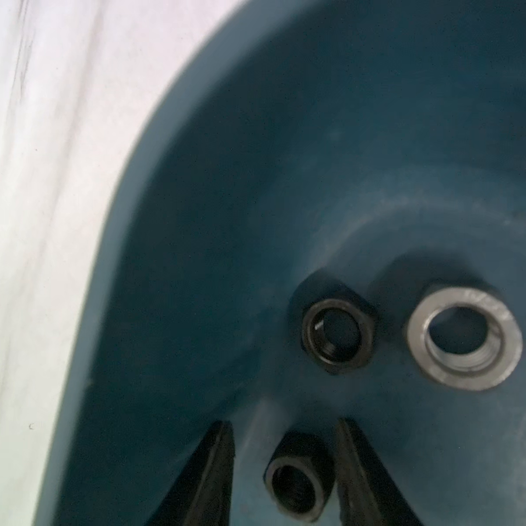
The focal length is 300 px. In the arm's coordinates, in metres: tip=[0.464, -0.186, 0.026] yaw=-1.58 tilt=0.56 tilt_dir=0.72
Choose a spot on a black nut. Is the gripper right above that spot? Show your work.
Black nut: at (300, 482)
Going straight down, the gripper lands at: (283, 419)
Error right in the picture: about 0.008 m
Error up in the picture: about -0.016 m
Picture right, in the arm's axes = (cos(yaw), sin(yaw)) = (cos(-1.58), sin(-1.58)) = (-0.009, -1.000)
Picture up, in the arm's axes = (-sin(yaw), cos(yaw)) = (1.000, -0.009)
Move = error right * picture right + error up * picture up = 0.008 * (-0.009, -1.000) + (-0.016) * (1.000, -0.009) = (-0.016, -0.008) m
Goal = tip + move = (0.464, -0.186) + (-0.016, -0.008) = (0.448, -0.194) m
Length of the move = sqrt((-0.016)^2 + (-0.008)^2) = 0.018 m
Lined up (within 0.02 m)? 0.018 < 0.02, so yes
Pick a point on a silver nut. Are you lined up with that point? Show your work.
Silver nut: at (464, 336)
Going straight down, the gripper lands at: (283, 419)
Error right in the picture: about 0.052 m
Error up in the picture: about 0.033 m
Picture right, in the arm's axes = (cos(yaw), sin(yaw)) = (cos(-1.58), sin(-1.58)) = (-0.009, -1.000)
Picture up, in the arm's axes = (-sin(yaw), cos(yaw)) = (1.000, -0.009)
Move = error right * picture right + error up * picture up = 0.052 * (-0.009, -1.000) + 0.033 * (1.000, -0.009) = (0.033, -0.052) m
Goal = tip + move = (0.464, -0.186) + (0.033, -0.052) = (0.497, -0.238) m
Length of the move = sqrt(0.033^2 + (-0.052)^2) = 0.062 m
Lined up (within 0.02 m)? 0.062 >= 0.02, so no
